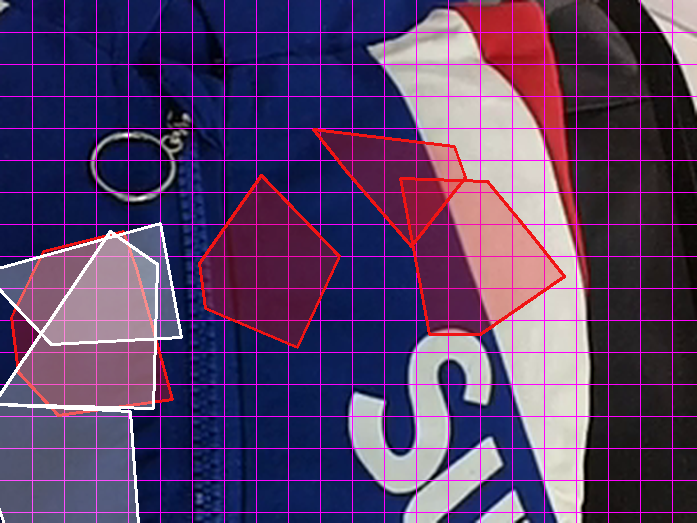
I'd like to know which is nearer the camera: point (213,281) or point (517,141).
Point (213,281).
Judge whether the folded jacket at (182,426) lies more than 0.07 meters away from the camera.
Yes.
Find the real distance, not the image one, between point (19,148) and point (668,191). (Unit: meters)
Approximately 0.313 meters.
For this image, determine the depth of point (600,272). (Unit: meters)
Approximately 0.384 meters.
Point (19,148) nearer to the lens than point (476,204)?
Yes.
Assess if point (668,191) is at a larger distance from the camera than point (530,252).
Yes.
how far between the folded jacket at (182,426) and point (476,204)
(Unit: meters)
Approximately 0.103 meters.
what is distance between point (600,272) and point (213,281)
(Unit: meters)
Approximately 0.263 meters.
